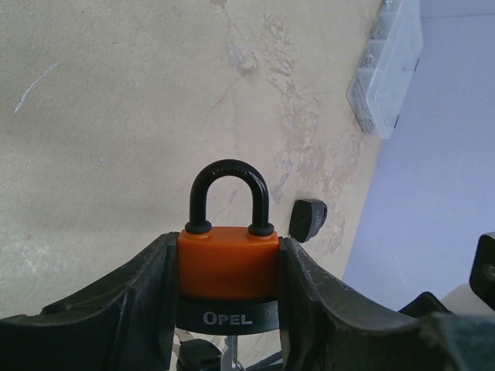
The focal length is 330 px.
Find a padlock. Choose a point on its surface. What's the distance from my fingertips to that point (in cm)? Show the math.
Where the fingertips would meet: pixel (230, 243), depth ≈ 14.8 cm
Padlock: pixel (227, 254), depth ≈ 12.8 cm
Forward = object depth - fingertip depth = 12.8 - 14.8 = -2.0 cm
Right of the fingertips ≈ 0.0 cm
Down from the fingertips ≈ 0.1 cm
Straight-line distance = √(forward² + right² + down²) = √((-2.0)² + 0.0² + 0.1²) = 2.0 cm
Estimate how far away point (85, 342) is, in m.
0.056
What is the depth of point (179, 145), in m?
0.272
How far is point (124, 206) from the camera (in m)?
0.245
